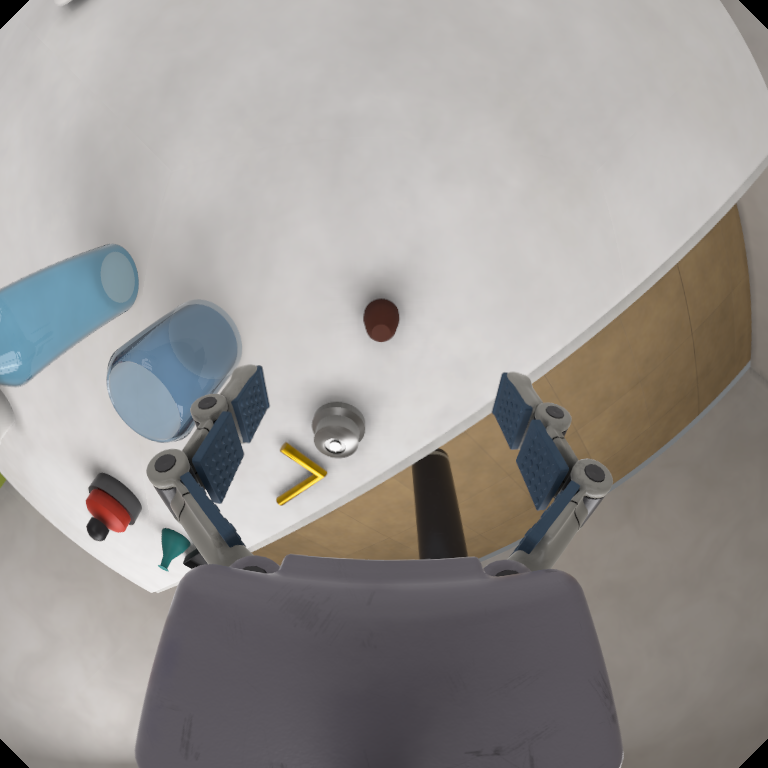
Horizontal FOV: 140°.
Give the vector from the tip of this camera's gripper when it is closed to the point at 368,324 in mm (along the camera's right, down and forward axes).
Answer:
(-9, -41, 63)

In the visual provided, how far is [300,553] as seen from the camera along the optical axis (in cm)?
209.3

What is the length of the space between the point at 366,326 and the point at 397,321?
0.073 ft

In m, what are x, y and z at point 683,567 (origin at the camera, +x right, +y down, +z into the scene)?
(1.777, 1.089, 1.021)

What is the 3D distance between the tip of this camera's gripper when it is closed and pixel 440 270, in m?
0.115

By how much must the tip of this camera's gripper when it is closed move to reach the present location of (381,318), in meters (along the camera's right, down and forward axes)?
(-0.001, -0.044, 0.059)

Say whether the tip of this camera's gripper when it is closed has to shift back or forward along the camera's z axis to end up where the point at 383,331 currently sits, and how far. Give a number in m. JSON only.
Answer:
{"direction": "forward", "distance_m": 0.059}

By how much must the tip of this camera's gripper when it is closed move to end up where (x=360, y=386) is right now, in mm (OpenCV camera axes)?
(-19, 0, 122)

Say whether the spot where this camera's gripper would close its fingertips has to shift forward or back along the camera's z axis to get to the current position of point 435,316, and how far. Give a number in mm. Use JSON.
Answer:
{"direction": "forward", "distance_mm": 89}

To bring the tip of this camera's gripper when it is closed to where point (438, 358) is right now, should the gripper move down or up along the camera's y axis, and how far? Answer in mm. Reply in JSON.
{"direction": "up", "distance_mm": 22}

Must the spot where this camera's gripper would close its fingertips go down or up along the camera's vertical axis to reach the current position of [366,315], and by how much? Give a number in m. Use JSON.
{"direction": "up", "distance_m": 0.049}

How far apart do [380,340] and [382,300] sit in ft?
0.113

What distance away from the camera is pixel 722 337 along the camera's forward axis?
1.103 m

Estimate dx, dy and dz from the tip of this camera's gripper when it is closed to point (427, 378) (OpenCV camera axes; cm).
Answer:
(3.7, -0.7, 11.8)

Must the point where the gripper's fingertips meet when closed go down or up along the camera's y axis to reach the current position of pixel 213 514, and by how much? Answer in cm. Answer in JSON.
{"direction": "down", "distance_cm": 3.1}

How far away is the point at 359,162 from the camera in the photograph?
170mm

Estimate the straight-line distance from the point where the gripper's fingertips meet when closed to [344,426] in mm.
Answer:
122

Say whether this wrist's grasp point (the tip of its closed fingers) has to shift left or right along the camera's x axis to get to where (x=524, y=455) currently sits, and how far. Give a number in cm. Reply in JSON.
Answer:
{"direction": "right", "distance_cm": 5.4}

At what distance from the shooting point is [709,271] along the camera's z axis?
0.917 meters

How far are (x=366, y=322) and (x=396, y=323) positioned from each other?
0.020 m
